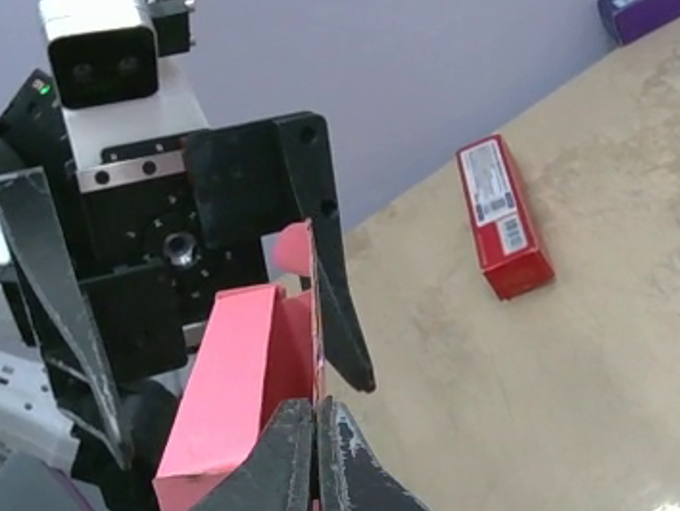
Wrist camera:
Give your best guess for how wide the box at [515, 267] is.
a: 10.3 centimetres
b: 2.4 centimetres
c: 1.2 centimetres
d: 5.0 centimetres
d: 5.0 centimetres
Find the depth of the box at [515, 267].
a: 61.4 centimetres
b: 114.0 centimetres
a: 61.4 centimetres
